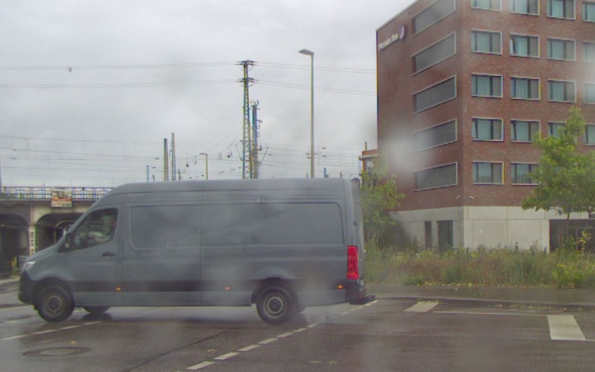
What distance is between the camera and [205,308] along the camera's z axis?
40.4ft

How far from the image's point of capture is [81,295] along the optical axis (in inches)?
494

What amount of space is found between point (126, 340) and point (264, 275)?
112 inches

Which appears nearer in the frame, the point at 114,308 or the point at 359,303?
the point at 359,303

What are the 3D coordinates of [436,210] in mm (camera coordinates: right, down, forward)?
(10494, 1792, 49299)

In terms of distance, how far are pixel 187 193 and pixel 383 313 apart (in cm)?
421

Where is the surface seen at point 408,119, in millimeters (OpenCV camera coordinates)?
(9127, -5215, 53703)

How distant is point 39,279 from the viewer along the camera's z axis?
41.2 ft

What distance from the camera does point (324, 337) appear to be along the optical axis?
38.2ft

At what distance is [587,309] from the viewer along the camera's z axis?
1762 centimetres

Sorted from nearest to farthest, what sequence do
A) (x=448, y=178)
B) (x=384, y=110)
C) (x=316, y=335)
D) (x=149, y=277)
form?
(x=316, y=335)
(x=149, y=277)
(x=448, y=178)
(x=384, y=110)

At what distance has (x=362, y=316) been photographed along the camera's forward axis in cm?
1148

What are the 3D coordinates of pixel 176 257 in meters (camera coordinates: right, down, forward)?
(-2.24, 1.29, 12.20)

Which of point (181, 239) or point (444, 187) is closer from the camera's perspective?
point (181, 239)

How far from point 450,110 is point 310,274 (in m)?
37.5

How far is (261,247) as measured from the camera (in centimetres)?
1198

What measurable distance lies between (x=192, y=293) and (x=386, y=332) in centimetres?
367

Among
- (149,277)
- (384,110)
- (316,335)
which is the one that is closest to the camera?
(316,335)

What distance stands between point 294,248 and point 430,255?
35.5 feet

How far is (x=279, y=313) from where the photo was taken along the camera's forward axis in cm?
1184

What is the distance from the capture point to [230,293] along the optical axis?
1207 cm

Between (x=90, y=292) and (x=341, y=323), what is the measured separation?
4904mm

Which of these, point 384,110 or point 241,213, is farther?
point 384,110
